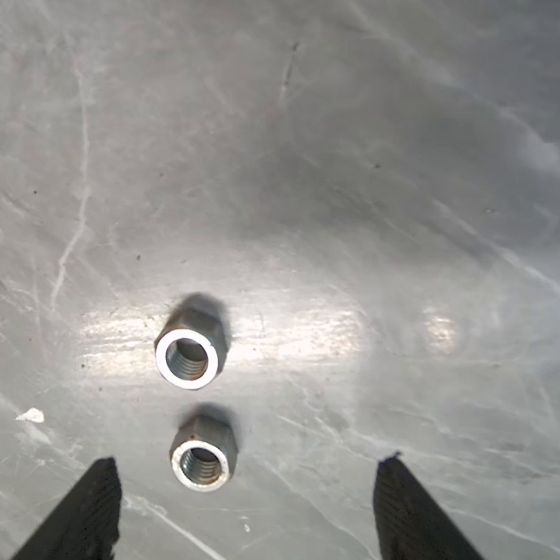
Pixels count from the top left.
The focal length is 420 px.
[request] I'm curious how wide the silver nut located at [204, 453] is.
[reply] The silver nut located at [204, 453]: about 2.6 centimetres.
